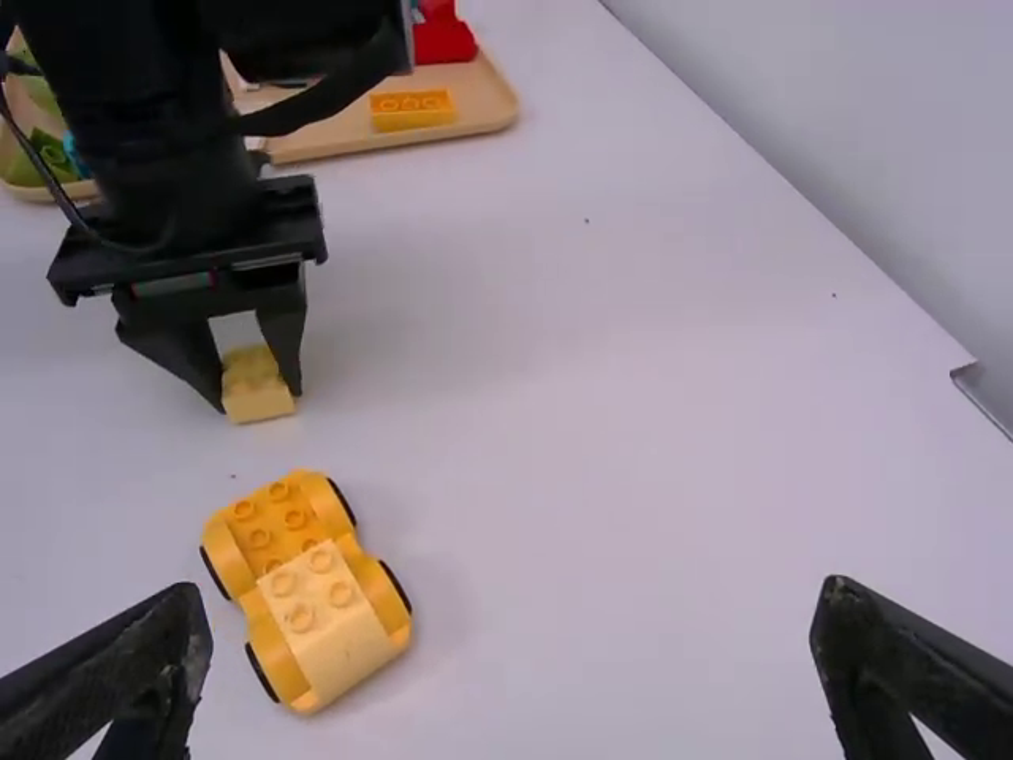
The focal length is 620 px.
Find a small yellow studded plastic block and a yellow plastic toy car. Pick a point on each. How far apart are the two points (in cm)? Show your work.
Small yellow studded plastic block: at (399, 111), depth ≈ 46.7 cm
Yellow plastic toy car: at (328, 610), depth ≈ 22.9 cm
Offset across the image ≈ 29.1 cm
Depth offset = 46.7 − 22.9 = 23.8 cm
Total distance = √(offset across the image² + depth offset²) = √(29.1² + 23.8²) = 37.6 cm
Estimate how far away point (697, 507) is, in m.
0.31
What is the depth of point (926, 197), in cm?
41.9
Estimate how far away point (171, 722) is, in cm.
8.5
